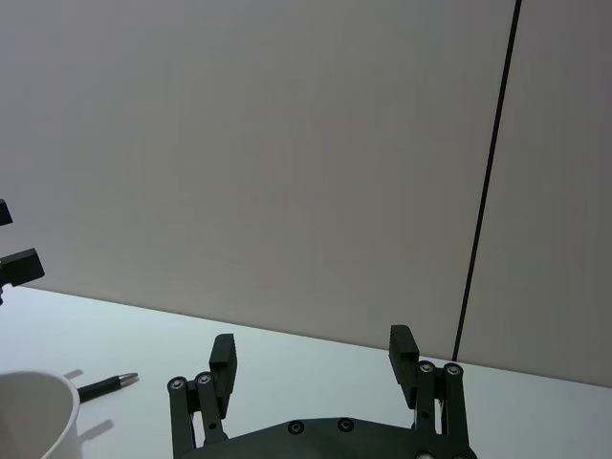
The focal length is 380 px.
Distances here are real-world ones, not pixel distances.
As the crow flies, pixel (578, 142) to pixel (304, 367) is 32.4 cm.
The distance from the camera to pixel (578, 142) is 30.3 cm.
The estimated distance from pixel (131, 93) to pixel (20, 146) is 18.5 cm.
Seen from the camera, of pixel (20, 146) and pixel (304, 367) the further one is pixel (20, 146).
